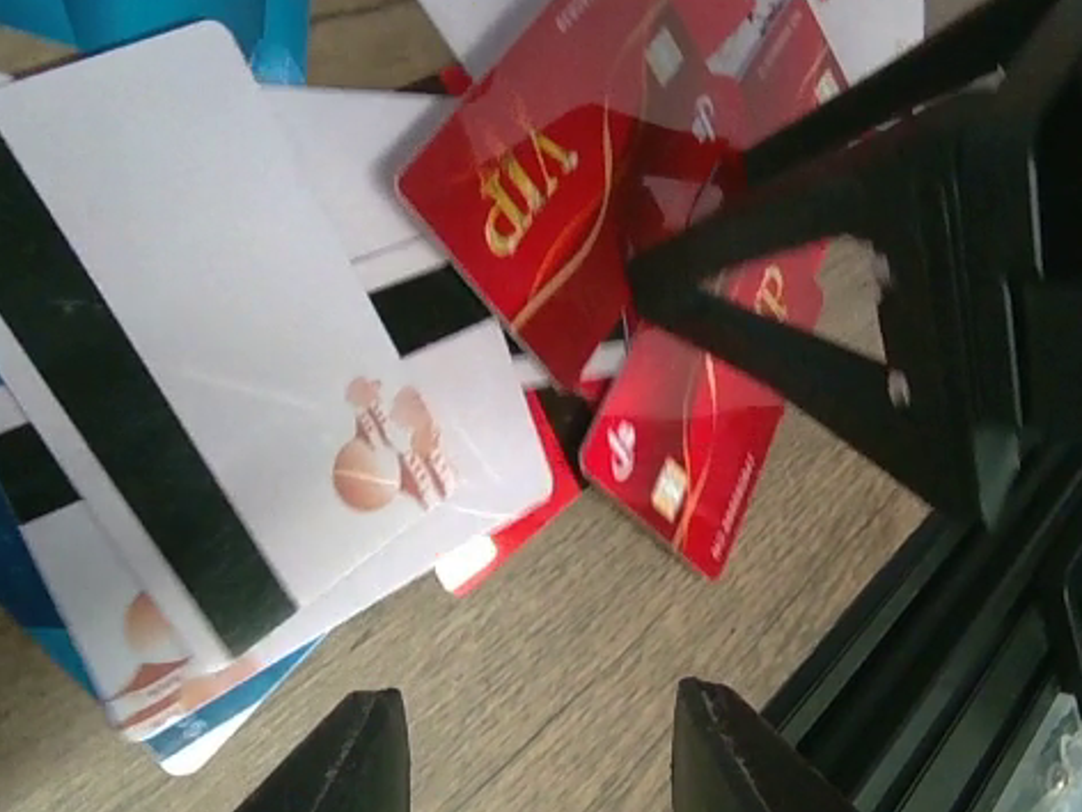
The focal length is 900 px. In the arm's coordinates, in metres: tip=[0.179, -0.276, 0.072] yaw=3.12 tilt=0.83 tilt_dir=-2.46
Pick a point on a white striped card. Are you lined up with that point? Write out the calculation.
White striped card: pixel (207, 384)
Going straight down, the gripper lands at: (292, 653)
Offset right in the picture ~ -0.015 m
Offset up in the picture ~ 0.042 m
Picture right, in the arm's axes = (cos(yaw), sin(yaw)) = (cos(3.12), sin(3.12)) = (-1.000, 0.022)
Picture up, in the arm's axes = (-sin(yaw), cos(yaw)) = (-0.022, -1.000)
Move = offset right * picture right + offset up * picture up = -0.015 * (-1.000, 0.022) + 0.042 * (-0.022, -1.000) = (0.014, -0.042) m
New position = tip + move = (0.179, -0.276) + (0.014, -0.042) = (0.193, -0.318) m
Distance to move = sqrt(0.014**2 + (-0.042)**2) = 0.044 m
Lined up (within 0.02 m)? 0.044 >= 0.02, so no
